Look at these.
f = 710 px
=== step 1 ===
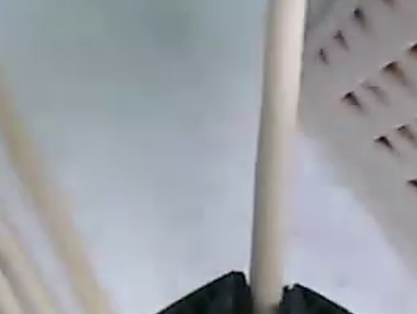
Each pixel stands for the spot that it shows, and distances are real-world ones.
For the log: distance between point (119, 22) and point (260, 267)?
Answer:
0.151 m
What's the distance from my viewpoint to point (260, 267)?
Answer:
0.135 m
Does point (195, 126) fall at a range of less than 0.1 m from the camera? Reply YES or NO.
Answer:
NO
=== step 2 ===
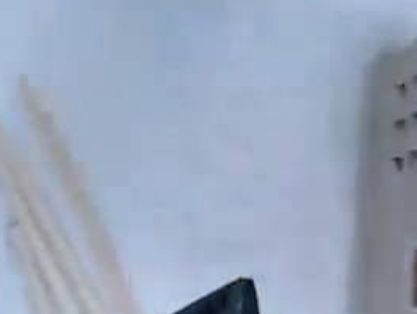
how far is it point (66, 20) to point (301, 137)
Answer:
0.123 m
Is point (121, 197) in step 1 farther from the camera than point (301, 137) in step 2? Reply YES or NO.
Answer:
NO
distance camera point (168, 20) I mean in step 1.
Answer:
0.267 m
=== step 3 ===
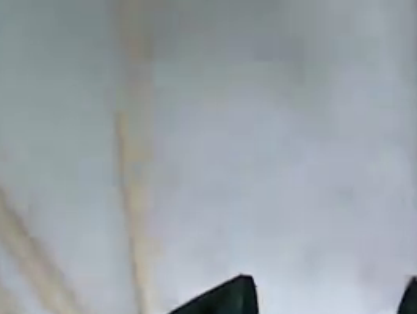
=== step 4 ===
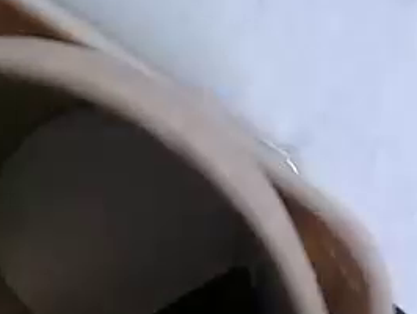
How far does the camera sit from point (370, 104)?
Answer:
0.244 m
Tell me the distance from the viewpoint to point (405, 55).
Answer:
0.241 m
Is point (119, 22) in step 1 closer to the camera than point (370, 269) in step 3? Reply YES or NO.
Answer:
NO
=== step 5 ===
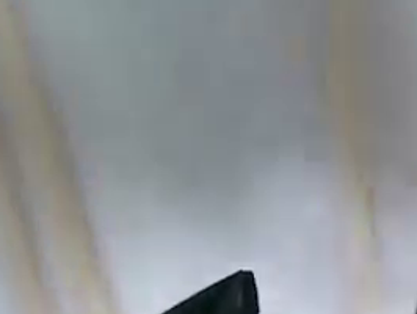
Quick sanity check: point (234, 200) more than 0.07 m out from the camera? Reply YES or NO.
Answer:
YES
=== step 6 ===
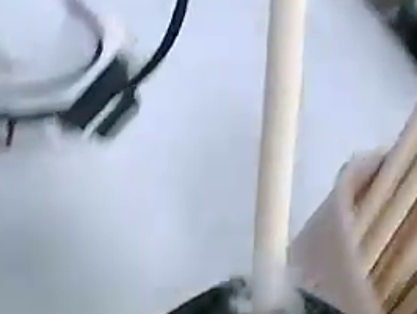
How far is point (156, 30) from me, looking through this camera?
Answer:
0.493 m
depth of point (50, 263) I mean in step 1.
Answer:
0.244 m
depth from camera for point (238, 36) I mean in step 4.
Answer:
0.246 m
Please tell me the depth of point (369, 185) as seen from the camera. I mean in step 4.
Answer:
0.249 m
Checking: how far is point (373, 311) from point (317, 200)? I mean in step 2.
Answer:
0.060 m
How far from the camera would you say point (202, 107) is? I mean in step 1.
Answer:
0.264 m
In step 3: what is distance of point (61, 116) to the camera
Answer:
0.218 m
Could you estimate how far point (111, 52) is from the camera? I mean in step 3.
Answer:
0.218 m
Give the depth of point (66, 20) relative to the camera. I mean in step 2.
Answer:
0.335 m
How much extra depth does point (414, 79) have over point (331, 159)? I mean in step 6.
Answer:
0.082 m
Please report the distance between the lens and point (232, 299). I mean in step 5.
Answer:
0.127 m
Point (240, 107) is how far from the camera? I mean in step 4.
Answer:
0.249 m
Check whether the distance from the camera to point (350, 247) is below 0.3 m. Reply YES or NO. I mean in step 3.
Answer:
YES
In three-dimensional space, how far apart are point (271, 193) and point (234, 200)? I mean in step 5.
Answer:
0.009 m
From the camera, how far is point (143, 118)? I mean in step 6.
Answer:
0.445 m
